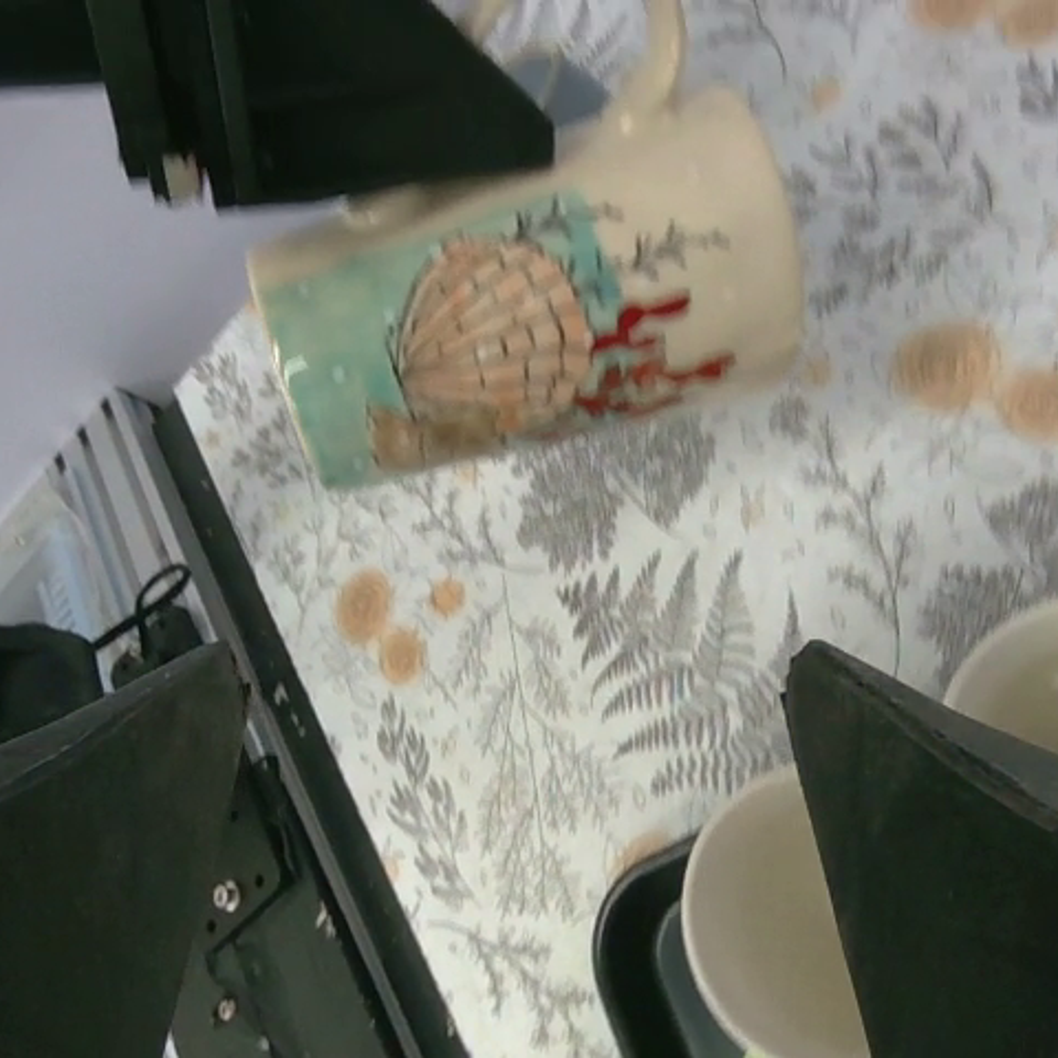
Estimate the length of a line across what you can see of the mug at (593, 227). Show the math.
Physical span ≈ 13.5 cm
Edge pixels: (269, 330), (777, 169)
Apparent span = sqrt((777 - 269)^2 + (330 - 169)^2) = 533 px
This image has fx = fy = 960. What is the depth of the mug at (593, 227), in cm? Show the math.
Distance = focal length * physical span / apparent span = 960 * 13.5 / 533 = 24.3 cm
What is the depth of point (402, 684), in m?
0.483
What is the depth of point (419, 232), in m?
0.241
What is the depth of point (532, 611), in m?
0.452
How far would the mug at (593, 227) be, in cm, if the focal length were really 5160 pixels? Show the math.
Distance = focal length * physical span / apparent span = 5160 * 13.5 / 533 = 130.7 cm
